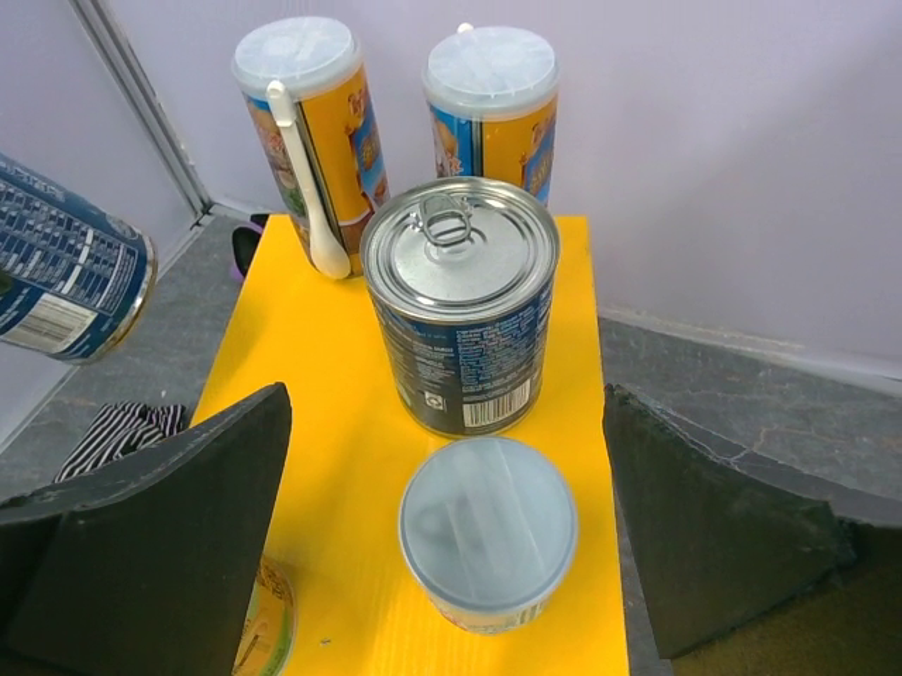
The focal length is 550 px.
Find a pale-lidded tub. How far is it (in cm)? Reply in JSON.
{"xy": [486, 521], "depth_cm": 20.8}
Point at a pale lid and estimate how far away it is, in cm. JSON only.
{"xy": [312, 52], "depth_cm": 27.2}
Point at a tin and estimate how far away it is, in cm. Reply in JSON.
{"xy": [461, 252], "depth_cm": 24.0}
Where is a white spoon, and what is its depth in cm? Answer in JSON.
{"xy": [330, 259], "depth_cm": 34.7}
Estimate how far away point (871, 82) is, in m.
0.45
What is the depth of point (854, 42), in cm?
43.1
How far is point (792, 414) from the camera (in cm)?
66.8
